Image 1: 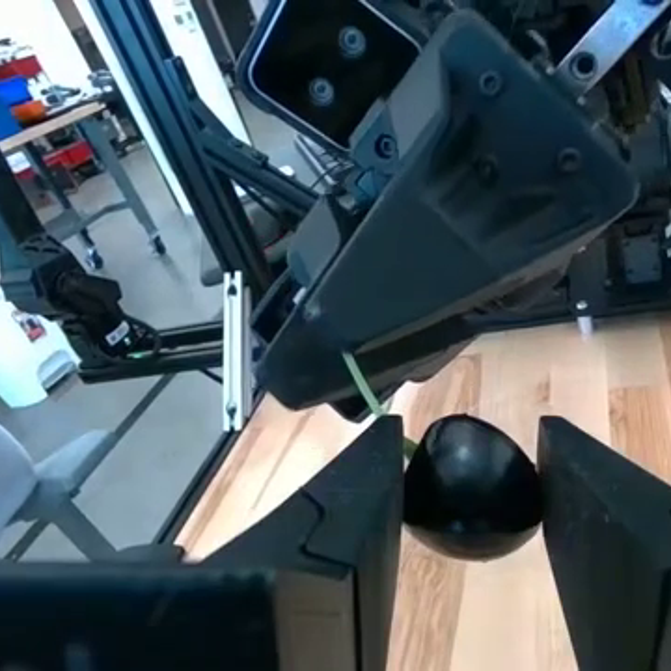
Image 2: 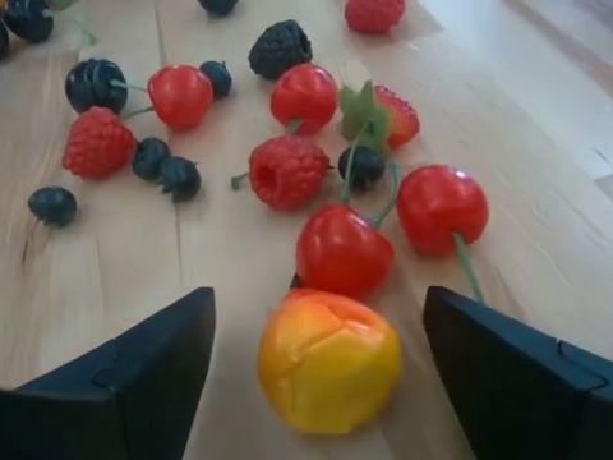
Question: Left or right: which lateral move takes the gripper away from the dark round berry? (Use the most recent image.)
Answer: right

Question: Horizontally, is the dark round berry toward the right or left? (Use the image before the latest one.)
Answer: right

